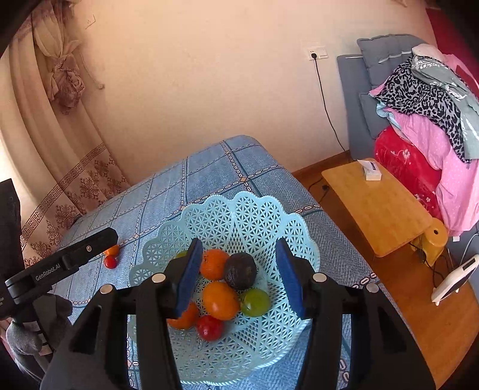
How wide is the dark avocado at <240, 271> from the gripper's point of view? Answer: 0.034 meters.
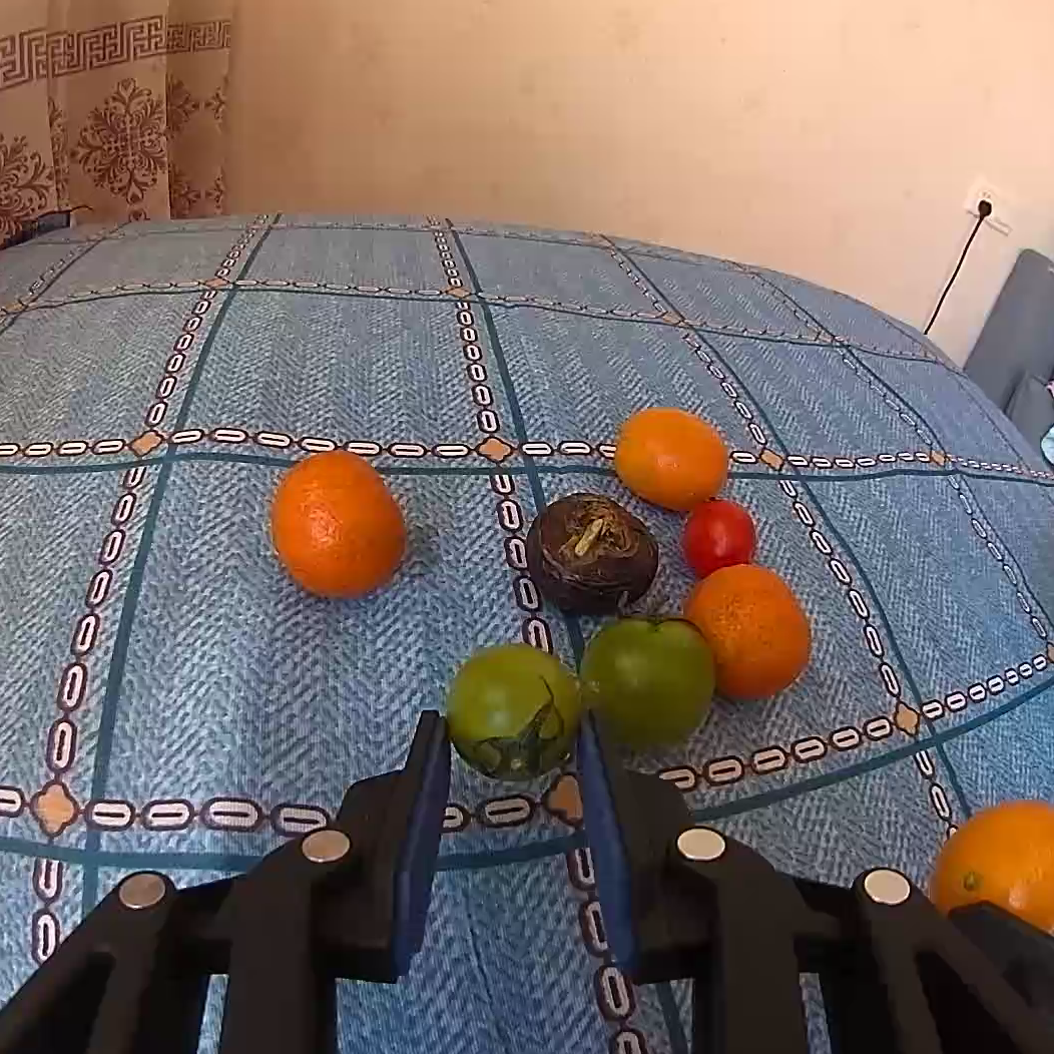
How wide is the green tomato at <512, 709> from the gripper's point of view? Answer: 0.026 meters.
